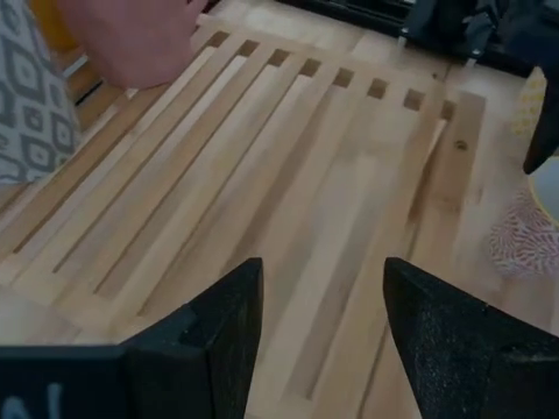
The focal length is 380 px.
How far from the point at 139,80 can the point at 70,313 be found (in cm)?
16.2

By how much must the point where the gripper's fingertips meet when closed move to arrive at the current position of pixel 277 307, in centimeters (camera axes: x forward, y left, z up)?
(7.7, 1.5, -2.9)

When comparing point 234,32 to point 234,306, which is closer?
point 234,306

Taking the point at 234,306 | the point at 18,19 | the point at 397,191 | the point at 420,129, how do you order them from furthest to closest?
the point at 420,129, the point at 397,191, the point at 18,19, the point at 234,306

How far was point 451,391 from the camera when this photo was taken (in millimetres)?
69

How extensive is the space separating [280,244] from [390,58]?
0.46 m

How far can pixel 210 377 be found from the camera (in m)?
0.06

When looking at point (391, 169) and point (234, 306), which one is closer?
point (234, 306)

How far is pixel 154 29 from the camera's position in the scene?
0.24 meters

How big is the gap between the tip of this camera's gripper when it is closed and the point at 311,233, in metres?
0.10

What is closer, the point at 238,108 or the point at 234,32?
the point at 238,108

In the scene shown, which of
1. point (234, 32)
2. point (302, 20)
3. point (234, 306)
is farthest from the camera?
point (302, 20)

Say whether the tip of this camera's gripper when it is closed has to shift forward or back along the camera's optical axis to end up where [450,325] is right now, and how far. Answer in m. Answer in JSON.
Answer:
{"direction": "back", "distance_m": 0.041}

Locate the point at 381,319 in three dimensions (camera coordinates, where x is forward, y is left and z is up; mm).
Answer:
(184, -51, -55)

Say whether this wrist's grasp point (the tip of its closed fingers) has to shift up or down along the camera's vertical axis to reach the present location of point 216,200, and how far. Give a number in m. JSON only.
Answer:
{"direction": "up", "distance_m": 0.025}

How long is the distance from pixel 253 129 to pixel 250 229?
75 mm

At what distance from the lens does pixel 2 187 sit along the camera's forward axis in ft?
0.75

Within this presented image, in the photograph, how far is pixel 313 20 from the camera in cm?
60.5

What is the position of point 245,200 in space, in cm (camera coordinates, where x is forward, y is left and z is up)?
(22.0, 2.0, 0.5)

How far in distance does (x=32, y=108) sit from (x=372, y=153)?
19.2cm

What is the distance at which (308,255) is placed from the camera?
20.2cm

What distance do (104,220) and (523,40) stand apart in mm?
265

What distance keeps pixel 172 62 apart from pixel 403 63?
15.57 inches

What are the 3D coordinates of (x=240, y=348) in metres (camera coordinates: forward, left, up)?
(0.079, 0.008, -0.029)

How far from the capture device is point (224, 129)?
9.87 inches

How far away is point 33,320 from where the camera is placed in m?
0.35

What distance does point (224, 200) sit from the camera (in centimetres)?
22.1
